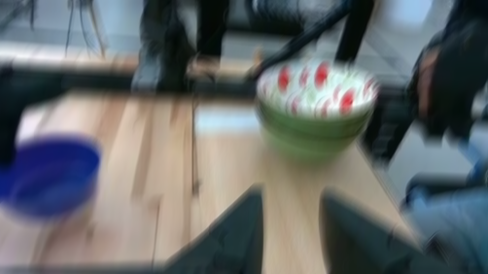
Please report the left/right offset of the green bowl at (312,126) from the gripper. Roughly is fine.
right 1 inch
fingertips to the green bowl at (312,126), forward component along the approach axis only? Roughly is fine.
about 7 inches
